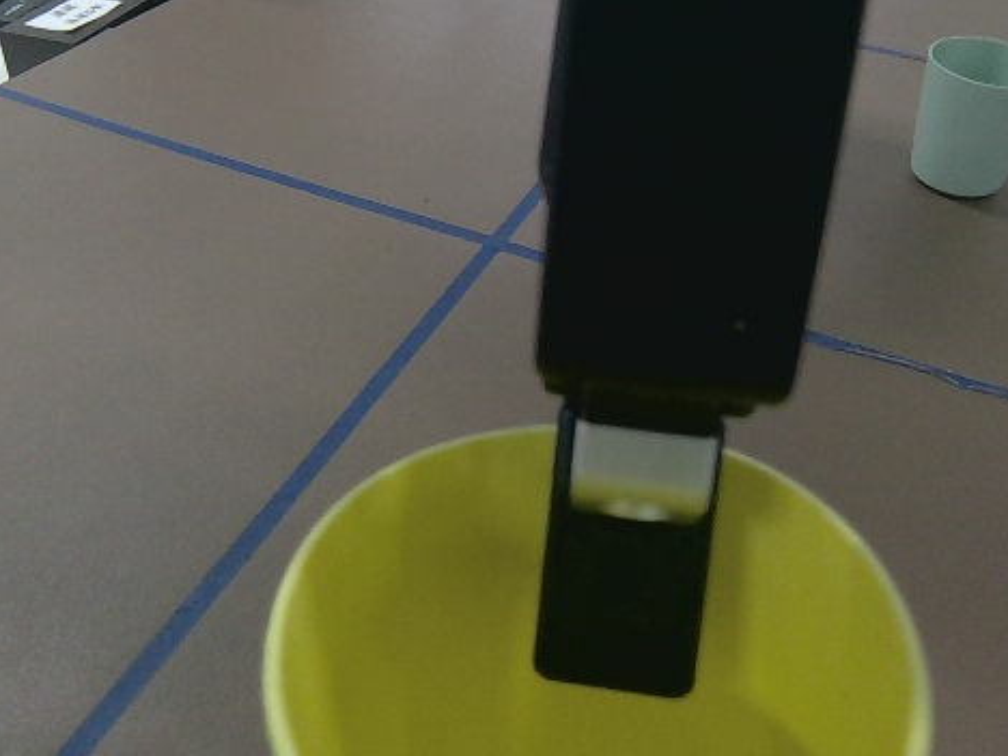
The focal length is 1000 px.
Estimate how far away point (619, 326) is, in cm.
10.4
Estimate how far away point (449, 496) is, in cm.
14.1
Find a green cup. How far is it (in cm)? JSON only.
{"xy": [985, 93], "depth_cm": 60.2}
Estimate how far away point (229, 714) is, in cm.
34.7
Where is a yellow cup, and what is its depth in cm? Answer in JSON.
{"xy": [406, 604], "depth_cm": 13.7}
